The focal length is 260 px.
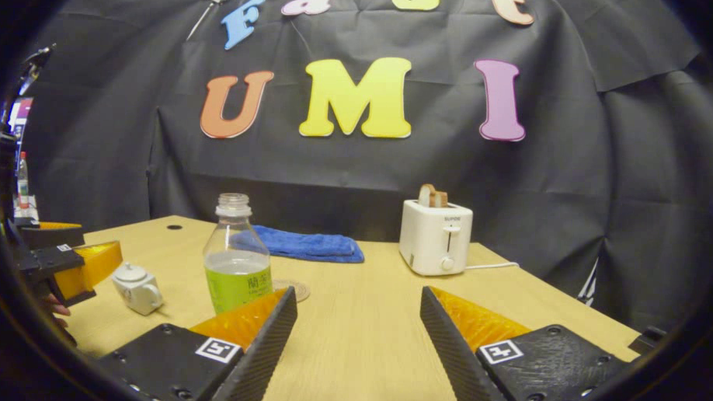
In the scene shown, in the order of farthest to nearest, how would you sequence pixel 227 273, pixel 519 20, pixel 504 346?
pixel 519 20
pixel 227 273
pixel 504 346

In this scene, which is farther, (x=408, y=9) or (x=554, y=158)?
(x=408, y=9)

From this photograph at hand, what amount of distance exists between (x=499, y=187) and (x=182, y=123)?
4.158 feet

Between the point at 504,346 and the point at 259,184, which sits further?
the point at 259,184

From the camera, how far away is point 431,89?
678mm

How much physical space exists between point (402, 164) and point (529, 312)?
0.55m

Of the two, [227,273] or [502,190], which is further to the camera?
[502,190]

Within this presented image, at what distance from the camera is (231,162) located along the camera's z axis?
805 millimetres

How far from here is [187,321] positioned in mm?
241

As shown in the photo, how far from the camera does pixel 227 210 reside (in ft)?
0.59

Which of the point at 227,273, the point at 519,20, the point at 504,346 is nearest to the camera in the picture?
the point at 504,346

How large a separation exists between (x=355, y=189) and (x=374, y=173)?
0.252ft

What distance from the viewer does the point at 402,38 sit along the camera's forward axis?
28.15 inches

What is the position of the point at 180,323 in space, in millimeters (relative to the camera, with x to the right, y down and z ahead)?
(-233, 191, 230)

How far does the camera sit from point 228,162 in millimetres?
807

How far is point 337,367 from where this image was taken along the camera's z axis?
0.705 feet

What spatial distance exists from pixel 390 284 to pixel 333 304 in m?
0.13

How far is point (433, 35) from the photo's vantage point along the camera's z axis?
69.0 cm

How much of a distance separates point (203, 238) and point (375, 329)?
58.3cm

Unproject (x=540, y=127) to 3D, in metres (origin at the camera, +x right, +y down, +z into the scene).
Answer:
(0.576, -0.247, 0.589)

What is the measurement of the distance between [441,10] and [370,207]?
941mm

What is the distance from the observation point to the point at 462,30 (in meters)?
0.66

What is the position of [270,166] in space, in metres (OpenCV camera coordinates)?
(-0.282, -0.122, 0.776)
